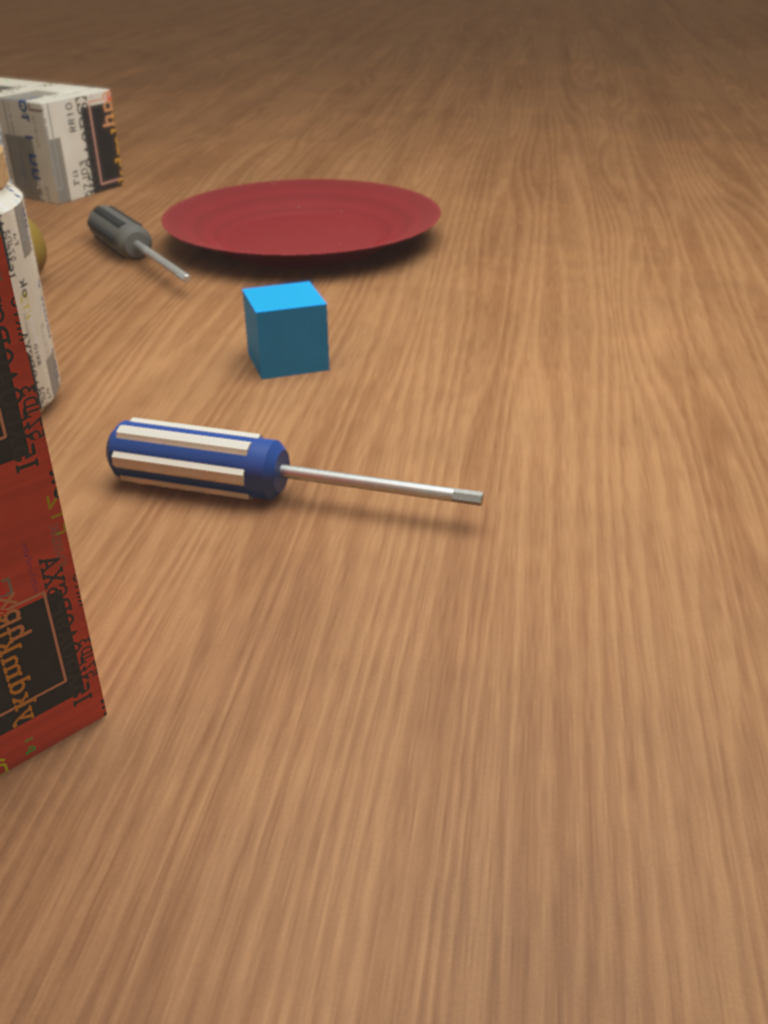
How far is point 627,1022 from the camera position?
184mm

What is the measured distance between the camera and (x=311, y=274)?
560mm

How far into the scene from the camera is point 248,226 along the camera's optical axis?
0.63 m

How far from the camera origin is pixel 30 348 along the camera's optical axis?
38.6cm

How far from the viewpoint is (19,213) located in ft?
1.22

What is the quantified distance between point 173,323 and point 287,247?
0.411 feet

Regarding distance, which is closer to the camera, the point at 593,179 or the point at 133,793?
the point at 133,793

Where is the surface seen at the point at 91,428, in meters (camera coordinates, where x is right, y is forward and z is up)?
(-0.120, 0.397, 0.034)

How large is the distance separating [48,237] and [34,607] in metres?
0.47

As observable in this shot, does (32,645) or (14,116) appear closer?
(32,645)

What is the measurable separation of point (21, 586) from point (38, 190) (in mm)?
567

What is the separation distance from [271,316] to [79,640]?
21.9cm

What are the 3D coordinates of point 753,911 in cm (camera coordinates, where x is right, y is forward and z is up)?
(7.8, 20.4, -8.5)

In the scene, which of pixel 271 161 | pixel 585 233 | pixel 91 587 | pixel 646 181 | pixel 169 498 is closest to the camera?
pixel 91 587

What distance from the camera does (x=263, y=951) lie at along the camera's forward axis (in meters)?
0.20

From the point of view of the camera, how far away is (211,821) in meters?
0.23

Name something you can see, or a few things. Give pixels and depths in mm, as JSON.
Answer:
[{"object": "screwdriver", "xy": [234, 464], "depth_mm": 335}]

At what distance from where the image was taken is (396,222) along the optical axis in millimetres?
618
